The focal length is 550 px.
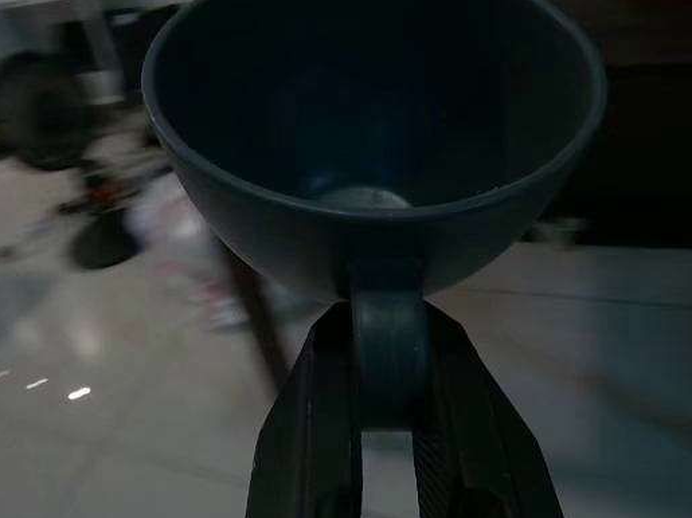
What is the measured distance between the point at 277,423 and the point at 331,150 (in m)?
0.108

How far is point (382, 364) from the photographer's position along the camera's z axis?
0.082 meters

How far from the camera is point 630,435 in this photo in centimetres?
87.8

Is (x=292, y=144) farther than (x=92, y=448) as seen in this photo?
No

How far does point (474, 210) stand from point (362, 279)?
0.020 metres

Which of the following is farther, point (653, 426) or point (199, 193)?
point (653, 426)

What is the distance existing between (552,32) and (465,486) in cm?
9.7

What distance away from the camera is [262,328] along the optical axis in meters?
0.803

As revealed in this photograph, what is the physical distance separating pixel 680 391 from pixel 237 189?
3.349ft

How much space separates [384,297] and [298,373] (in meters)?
0.022

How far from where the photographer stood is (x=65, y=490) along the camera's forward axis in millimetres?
988

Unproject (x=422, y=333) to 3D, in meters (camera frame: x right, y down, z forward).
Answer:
(0.011, 0.011, 0.082)

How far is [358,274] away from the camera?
0.288 feet

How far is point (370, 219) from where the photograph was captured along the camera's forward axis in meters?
0.084

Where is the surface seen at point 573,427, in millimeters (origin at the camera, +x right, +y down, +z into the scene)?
(357, 266, 886)

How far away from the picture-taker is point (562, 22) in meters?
0.121

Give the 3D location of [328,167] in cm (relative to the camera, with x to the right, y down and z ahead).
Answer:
(-0.6, -3.0, 18.0)

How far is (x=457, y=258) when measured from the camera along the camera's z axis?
0.096 metres

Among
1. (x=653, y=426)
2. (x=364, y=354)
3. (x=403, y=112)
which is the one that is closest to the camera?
(x=364, y=354)

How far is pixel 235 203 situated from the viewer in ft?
0.297

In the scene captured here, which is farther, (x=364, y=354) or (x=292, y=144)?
(x=292, y=144)

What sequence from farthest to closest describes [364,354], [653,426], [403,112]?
[653,426] → [403,112] → [364,354]

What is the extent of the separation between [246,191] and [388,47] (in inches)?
3.27
